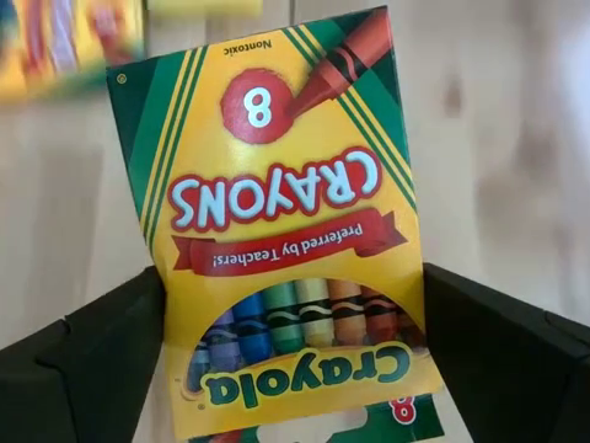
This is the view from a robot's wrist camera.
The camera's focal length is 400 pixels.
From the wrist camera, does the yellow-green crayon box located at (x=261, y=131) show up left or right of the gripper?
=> Left, I think.
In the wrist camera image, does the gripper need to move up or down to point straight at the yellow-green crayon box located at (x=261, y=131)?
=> Should be up.
